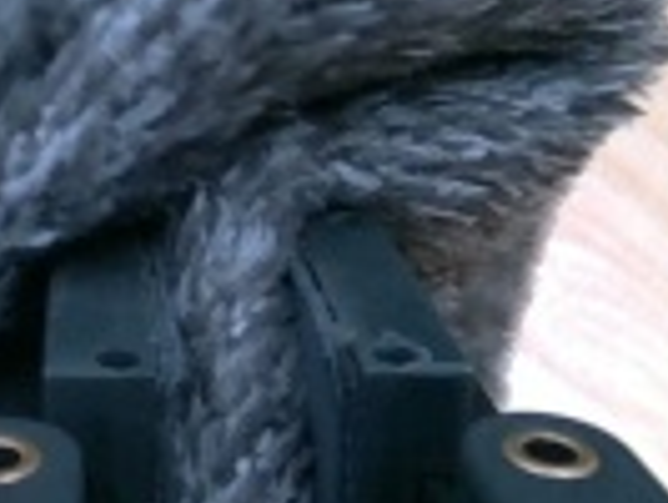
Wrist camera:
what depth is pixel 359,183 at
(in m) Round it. It's roughly 0.09 m from the lens.
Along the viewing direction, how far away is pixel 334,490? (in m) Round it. It's roughly 0.08 m from the lens.
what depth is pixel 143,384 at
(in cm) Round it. It's about 7 cm away.
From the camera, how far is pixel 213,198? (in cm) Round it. Estimated at 9 cm.
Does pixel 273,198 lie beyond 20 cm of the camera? no
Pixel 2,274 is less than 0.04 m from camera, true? no
